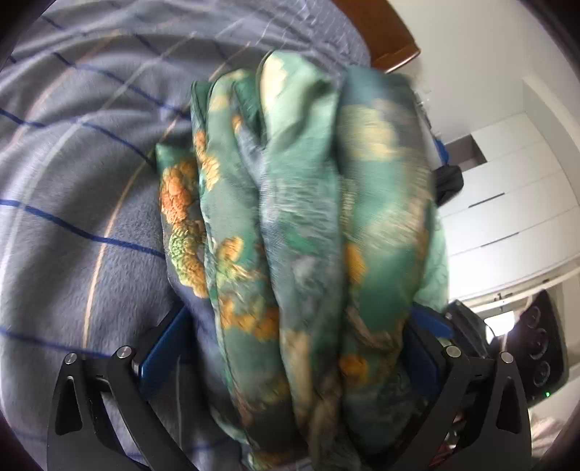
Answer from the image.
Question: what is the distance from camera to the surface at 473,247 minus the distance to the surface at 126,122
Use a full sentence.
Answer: The front-to-back separation from the surface at 126,122 back to the surface at 473,247 is 1.63 meters.

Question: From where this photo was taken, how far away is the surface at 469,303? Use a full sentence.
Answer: From the lens, the surface at 469,303 is about 1.60 meters away.

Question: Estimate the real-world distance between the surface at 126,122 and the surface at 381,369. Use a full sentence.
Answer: The distance separating the surface at 126,122 and the surface at 381,369 is roughly 0.18 meters.

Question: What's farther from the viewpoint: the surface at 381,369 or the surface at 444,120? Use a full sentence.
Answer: In terms of distance to the camera, between the surface at 381,369 and the surface at 444,120 the larger belongs to the surface at 444,120.

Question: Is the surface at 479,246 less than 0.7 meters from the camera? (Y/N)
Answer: N.

